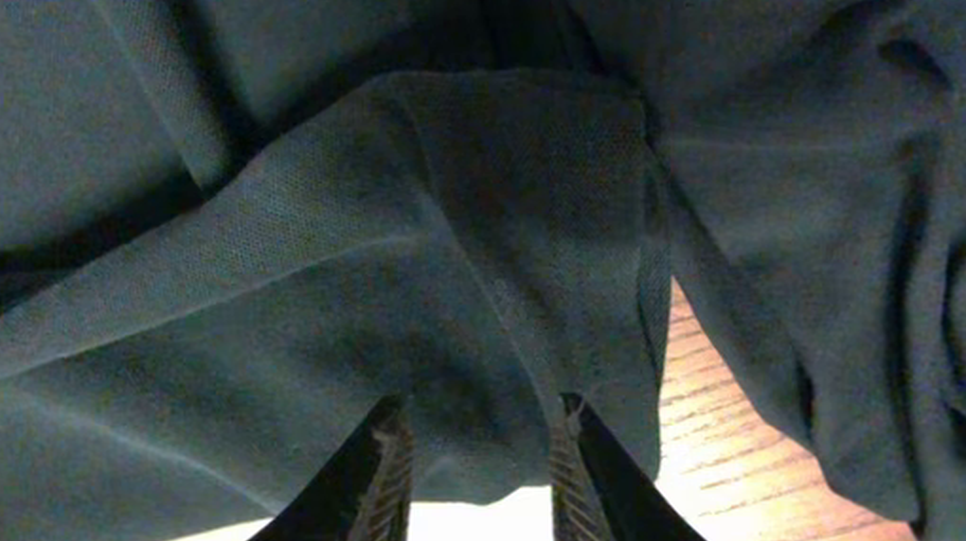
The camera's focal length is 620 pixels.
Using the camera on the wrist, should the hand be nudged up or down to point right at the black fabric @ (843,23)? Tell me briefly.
Shift up, then it points at the black fabric @ (843,23).
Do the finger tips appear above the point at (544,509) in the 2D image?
Yes.
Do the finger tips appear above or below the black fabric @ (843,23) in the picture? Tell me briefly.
In the picture, the finger tips are below the black fabric @ (843,23).
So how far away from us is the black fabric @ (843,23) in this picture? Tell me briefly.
Roughly 11.6 cm from the viewpoint.
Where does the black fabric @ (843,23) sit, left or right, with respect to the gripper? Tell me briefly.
Going by the photo, right.
